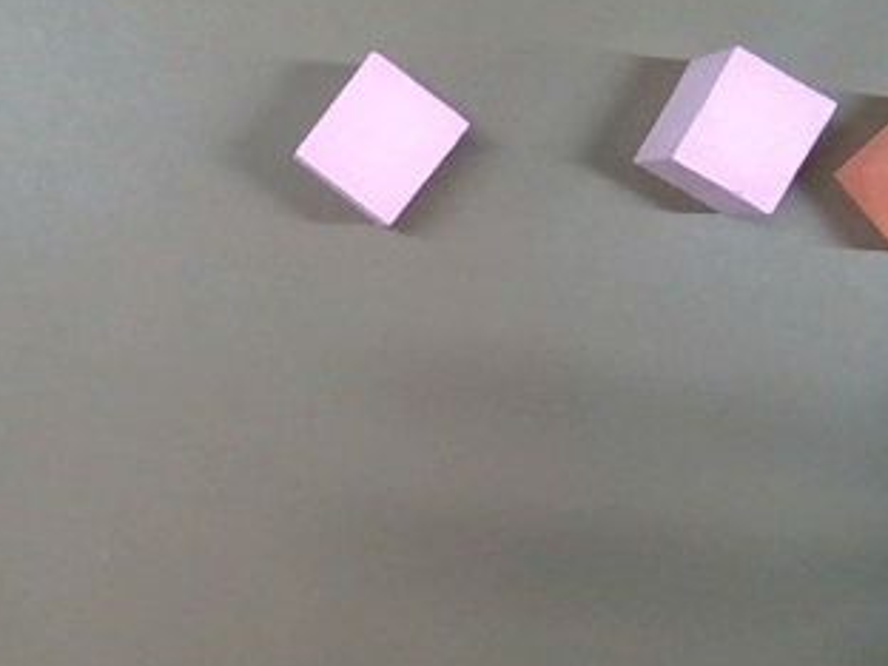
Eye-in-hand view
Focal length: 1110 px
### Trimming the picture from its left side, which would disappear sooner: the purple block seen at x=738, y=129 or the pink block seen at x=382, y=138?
the pink block

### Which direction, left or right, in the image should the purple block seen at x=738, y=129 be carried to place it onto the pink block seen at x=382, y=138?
left

